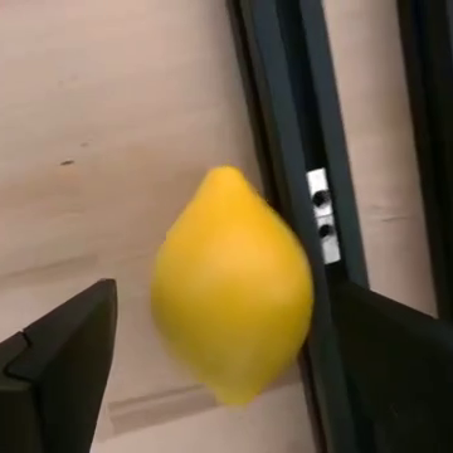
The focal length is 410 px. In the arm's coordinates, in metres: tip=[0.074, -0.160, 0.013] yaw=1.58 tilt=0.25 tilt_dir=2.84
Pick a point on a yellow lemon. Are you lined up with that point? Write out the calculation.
Yellow lemon: at (232, 283)
Spot straight below the gripper: (222, 298)
Gap right in the picture: about 0.001 m
Gap up in the picture: about 0.006 m
Picture right, in the arm's axes = (cos(yaw), sin(yaw)) = (cos(1.58), sin(1.58)) = (-0.009, 1.000)
Picture up, in the arm's axes = (-sin(yaw), cos(yaw)) = (-1.000, -0.009)
Move = gap right * picture right + gap up * picture up = 0.001 * (-0.009, 1.000) + 0.006 * (-1.000, -0.009) = (-0.006, 0.001) m
New position = tip + move = (0.074, -0.160) + (-0.006, 0.001) = (0.068, -0.159) m
Distance to move = sqrt((-0.006)^2 + 0.001^2) = 0.006 m
Lined up (within 0.02 m)? 0.006 < 0.02, so yes
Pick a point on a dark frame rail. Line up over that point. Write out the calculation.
Dark frame rail: at (288, 126)
Spot straight below the gripper: (222, 298)
Gap right in the picture: about 0.020 m
Gap up in the picture: about 0.047 m
Picture right, in the arm's axes = (cos(yaw), sin(yaw)) = (cos(1.58), sin(1.58)) = (-0.009, 1.000)
Picture up, in the arm's axes = (-sin(yaw), cos(yaw)) = (-1.000, -0.009)
Move = gap right * picture right + gap up * picture up = 0.020 * (-0.009, 1.000) + 0.047 * (-1.000, -0.009) = (-0.047, 0.020) m
New position = tip + move = (0.074, -0.160) + (-0.047, 0.020) = (0.027, -0.140) m
Distance to move = sqrt((-0.047)^2 + 0.020^2) = 0.051 m
Lined up before moving (within 0.02 m)? 0.051 >= 0.02, so no
